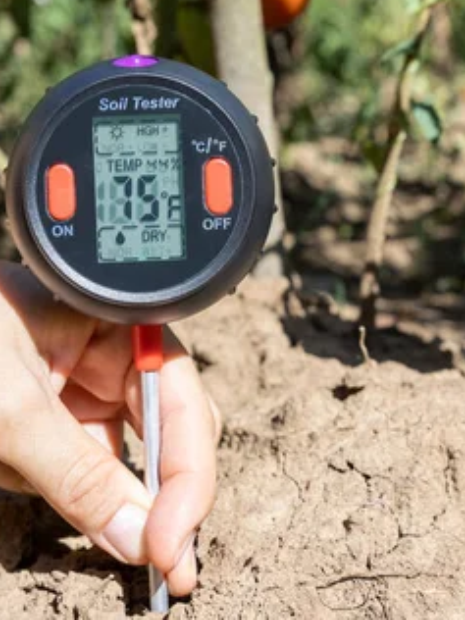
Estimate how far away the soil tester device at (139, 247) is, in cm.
45.0
